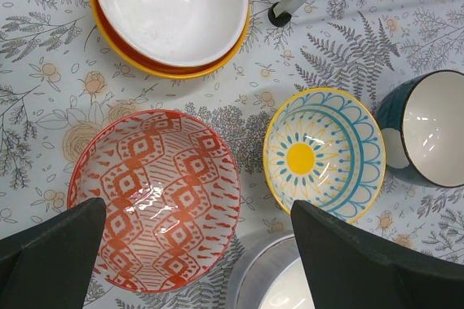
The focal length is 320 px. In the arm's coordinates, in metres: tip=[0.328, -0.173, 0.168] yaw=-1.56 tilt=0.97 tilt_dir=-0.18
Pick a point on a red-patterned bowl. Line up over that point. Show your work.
Red-patterned bowl: at (162, 170)
Where the gripper would land: (162, 199)
Gap right in the image: about -0.001 m
Gap up in the image: about 0.023 m
Image right, in the arm's axes = (cos(yaw), sin(yaw)) = (cos(-1.56), sin(-1.56)) = (0.011, -1.000)
Image up, in the arm's axes = (-sin(yaw), cos(yaw)) = (1.000, 0.011)
Move = gap right * image right + gap up * image up = -0.001 * (0.011, -1.000) + 0.023 * (1.000, 0.011) = (0.023, 0.001) m
Goal = tip + move = (0.328, -0.173) + (0.023, 0.001) = (0.351, -0.172) m
Distance to move = sqrt(0.023^2 + 0.001^2) = 0.023 m
Lined up to begin with (within 0.02 m)? 0.023 >= 0.02, so no
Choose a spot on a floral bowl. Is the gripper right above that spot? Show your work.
Floral bowl: at (324, 148)
Where the gripper would land: (162, 199)
Gap right in the image: about 0.166 m
Gap up in the image: about 0.050 m
Image right, in the arm's axes = (cos(yaw), sin(yaw)) = (cos(-1.56), sin(-1.56)) = (0.011, -1.000)
Image up, in the arm's axes = (-sin(yaw), cos(yaw)) = (1.000, 0.011)
Move = gap right * image right + gap up * image up = 0.166 * (0.011, -1.000) + 0.050 * (1.000, 0.011) = (0.052, -0.165) m
Goal = tip + move = (0.328, -0.173) + (0.052, -0.165) = (0.380, -0.338) m
Distance to move = sqrt(0.052^2 + (-0.165)^2) = 0.173 m
Lined up (within 0.02 m)? 0.173 >= 0.02, so no
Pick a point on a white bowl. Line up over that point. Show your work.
White bowl: at (183, 17)
Where the gripper would land: (162, 199)
Gap right in the image: about 0.017 m
Gap up in the image: about 0.158 m
Image right, in the arm's axes = (cos(yaw), sin(yaw)) = (cos(-1.56), sin(-1.56)) = (0.011, -1.000)
Image up, in the arm's axes = (-sin(yaw), cos(yaw)) = (1.000, 0.011)
Move = gap right * image right + gap up * image up = 0.017 * (0.011, -1.000) + 0.158 * (1.000, 0.011) = (0.158, -0.015) m
Goal = tip + move = (0.328, -0.173) + (0.158, -0.015) = (0.486, -0.188) m
Distance to move = sqrt(0.158^2 + (-0.015)^2) = 0.159 m
Lined up to begin with (within 0.02 m)? 0.159 >= 0.02, so no
